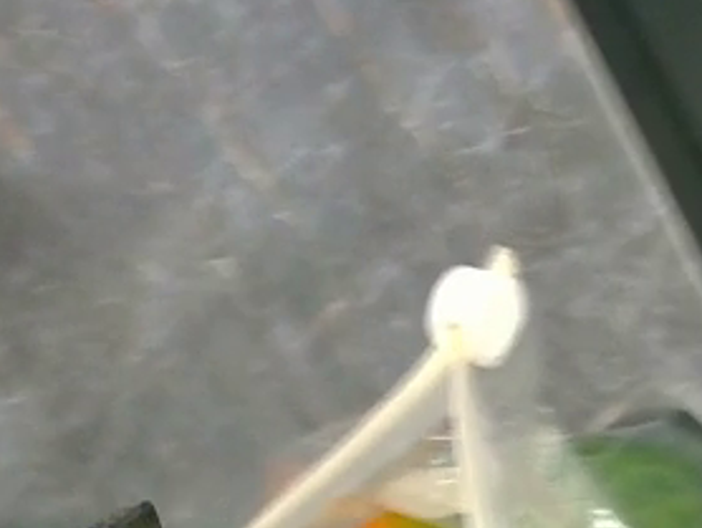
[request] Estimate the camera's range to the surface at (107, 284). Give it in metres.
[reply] 0.487 m.
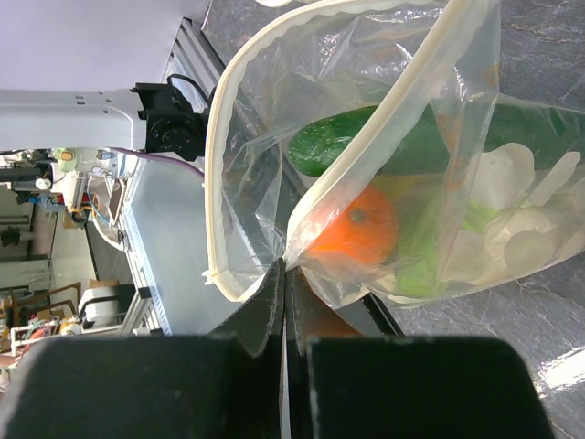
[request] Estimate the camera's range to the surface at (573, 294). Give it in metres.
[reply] 0.247 m.
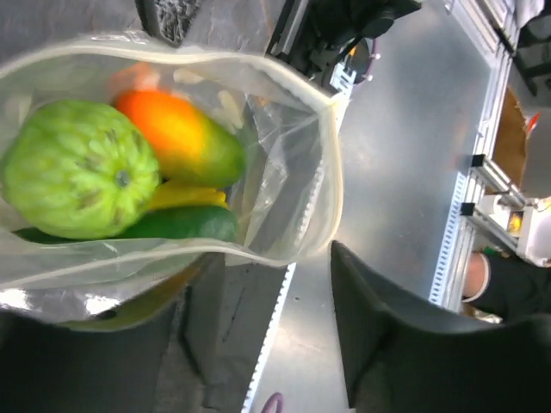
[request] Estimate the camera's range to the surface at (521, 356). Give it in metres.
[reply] 0.035 m.
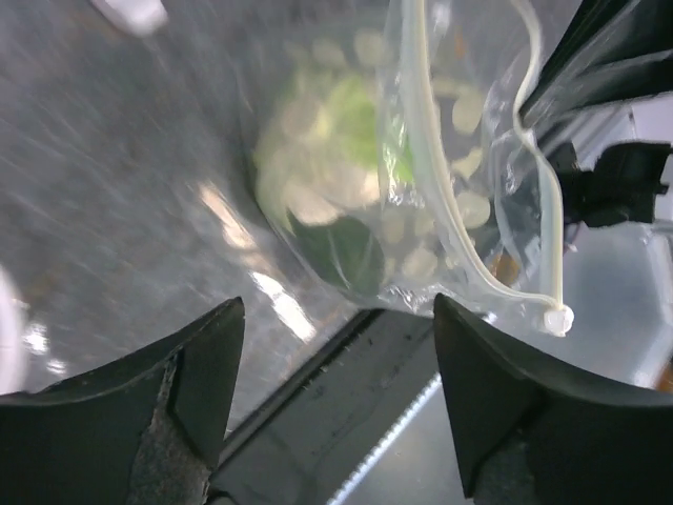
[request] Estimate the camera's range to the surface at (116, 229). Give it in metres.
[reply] 0.286 m.
